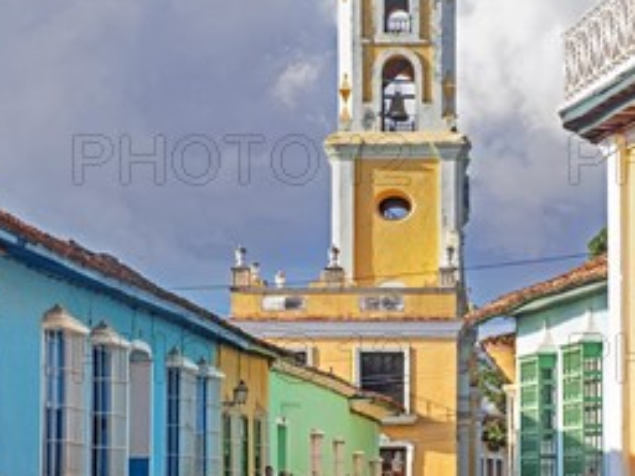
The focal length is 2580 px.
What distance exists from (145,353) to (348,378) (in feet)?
97.5

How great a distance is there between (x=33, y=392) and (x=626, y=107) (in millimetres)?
7241

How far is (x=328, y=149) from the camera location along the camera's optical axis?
61.2m

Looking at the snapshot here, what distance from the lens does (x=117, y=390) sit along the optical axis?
30.1m

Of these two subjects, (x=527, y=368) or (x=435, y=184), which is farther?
(x=435, y=184)

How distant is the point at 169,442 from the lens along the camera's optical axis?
1327 inches

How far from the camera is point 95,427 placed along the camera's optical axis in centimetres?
2944

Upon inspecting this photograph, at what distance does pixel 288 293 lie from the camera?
61.1 meters

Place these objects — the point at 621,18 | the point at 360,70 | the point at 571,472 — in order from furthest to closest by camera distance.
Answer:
the point at 360,70 > the point at 571,472 > the point at 621,18

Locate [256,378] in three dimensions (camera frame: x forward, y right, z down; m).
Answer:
(43.98, -1.04, 2.39)

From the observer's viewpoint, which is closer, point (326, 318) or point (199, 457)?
point (199, 457)

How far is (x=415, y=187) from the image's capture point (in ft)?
203

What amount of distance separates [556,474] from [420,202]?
26.9m

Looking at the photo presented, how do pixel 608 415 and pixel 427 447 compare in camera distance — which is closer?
pixel 608 415

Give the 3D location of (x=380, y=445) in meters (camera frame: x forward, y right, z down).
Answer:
(62.83, 1.54, 5.04)

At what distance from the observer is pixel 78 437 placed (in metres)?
28.1

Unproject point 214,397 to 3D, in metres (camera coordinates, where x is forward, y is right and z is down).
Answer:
(38.04, -1.52, 2.36)

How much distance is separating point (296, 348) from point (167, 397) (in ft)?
90.9

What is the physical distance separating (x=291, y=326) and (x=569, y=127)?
37443mm

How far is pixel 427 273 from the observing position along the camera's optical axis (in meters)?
62.6

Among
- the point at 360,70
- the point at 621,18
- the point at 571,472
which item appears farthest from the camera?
the point at 360,70

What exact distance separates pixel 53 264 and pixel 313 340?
35.9 m

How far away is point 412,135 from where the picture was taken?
61.5 m
